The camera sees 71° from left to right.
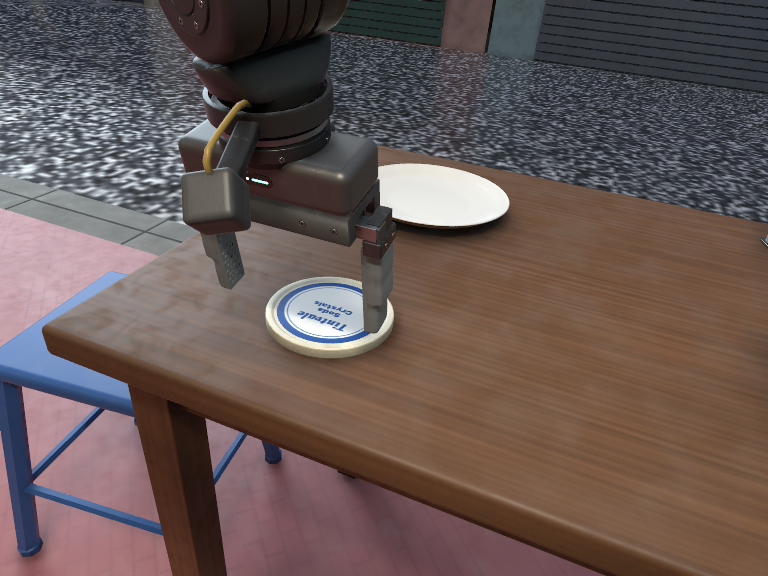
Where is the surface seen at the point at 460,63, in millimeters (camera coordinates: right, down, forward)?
(862, -2528, 6043)

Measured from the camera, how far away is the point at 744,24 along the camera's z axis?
18.667 ft

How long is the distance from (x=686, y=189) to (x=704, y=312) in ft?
9.67

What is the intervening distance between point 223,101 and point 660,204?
2.227ft

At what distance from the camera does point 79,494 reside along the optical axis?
1124 millimetres

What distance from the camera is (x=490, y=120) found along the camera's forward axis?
400.8 centimetres

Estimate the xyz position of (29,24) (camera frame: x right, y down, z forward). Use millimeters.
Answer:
(-3954, -2939, 5985)

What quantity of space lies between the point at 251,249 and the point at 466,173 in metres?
0.34

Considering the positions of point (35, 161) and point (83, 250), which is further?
point (35, 161)

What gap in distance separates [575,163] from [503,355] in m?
3.15

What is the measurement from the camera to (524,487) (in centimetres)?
33.2

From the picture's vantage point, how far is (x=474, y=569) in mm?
1054

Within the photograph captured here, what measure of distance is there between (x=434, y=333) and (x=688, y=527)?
223 mm

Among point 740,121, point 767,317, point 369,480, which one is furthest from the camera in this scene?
point 740,121

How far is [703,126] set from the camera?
14.381 ft

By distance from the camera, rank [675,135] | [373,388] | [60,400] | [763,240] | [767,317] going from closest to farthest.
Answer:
1. [373,388]
2. [767,317]
3. [763,240]
4. [60,400]
5. [675,135]

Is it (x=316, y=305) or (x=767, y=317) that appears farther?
(x=767, y=317)

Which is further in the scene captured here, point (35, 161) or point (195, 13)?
point (35, 161)

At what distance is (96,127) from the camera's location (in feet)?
10.35

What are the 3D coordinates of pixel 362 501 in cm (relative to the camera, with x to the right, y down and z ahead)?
(-4.7, 46.3, 116.3)

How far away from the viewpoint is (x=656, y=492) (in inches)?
13.26

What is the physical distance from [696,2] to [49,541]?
712.9 cm

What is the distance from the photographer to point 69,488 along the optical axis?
1134 millimetres
